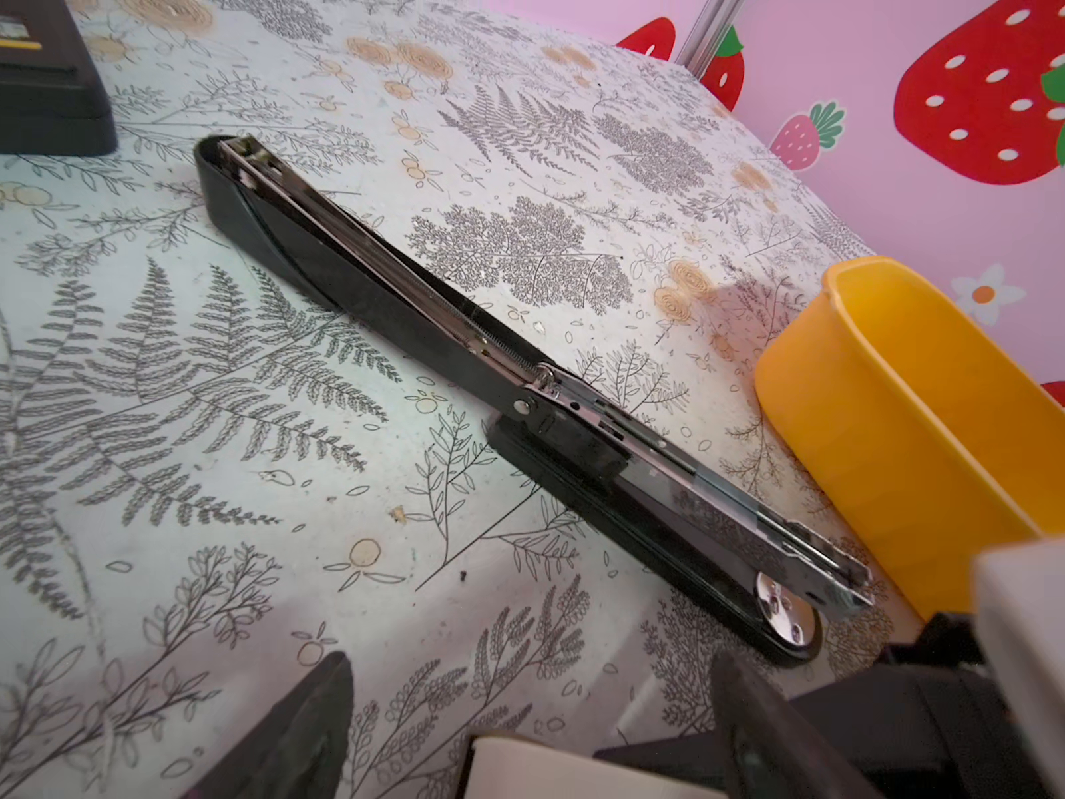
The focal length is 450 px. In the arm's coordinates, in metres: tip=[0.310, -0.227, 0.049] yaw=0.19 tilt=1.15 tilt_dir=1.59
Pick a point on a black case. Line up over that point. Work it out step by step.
Black case: at (10, 92)
Spot straight below the gripper: (478, 705)
Offset right in the image: about -0.174 m
Offset up in the image: about 0.152 m
Image right, in the arm's axes = (cos(yaw), sin(yaw)) = (cos(0.19), sin(0.19)) = (0.982, 0.189)
Image up, in the arm's axes = (-sin(yaw), cos(yaw)) = (-0.189, 0.982)
Move = offset right * image right + offset up * image up = -0.174 * (0.982, 0.189) + 0.152 * (-0.189, 0.982) = (-0.200, 0.116) m
New position = tip + move = (0.310, -0.227) + (-0.200, 0.116) = (0.110, -0.111) m
Length of the move = sqrt((-0.200)^2 + 0.116^2) = 0.231 m
Lined up before moving (within 0.02 m)? 0.231 >= 0.02, so no
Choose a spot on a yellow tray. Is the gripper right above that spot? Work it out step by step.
Yellow tray: at (955, 464)
Spot straight below the gripper: (478, 705)
Offset right in the image: about 0.177 m
Offset up in the image: about 0.077 m
Image right, in the arm's axes = (cos(yaw), sin(yaw)) = (cos(0.19), sin(0.19)) = (0.982, 0.189)
Image up, in the arm's axes = (-sin(yaw), cos(yaw)) = (-0.189, 0.982)
Move = offset right * image right + offset up * image up = 0.177 * (0.982, 0.189) + 0.077 * (-0.189, 0.982) = (0.159, 0.109) m
New position = tip + move = (0.310, -0.227) + (0.159, 0.109) = (0.469, -0.118) m
Length of the move = sqrt(0.159^2 + 0.109^2) = 0.193 m
Lined up (within 0.02 m)? 0.193 >= 0.02, so no
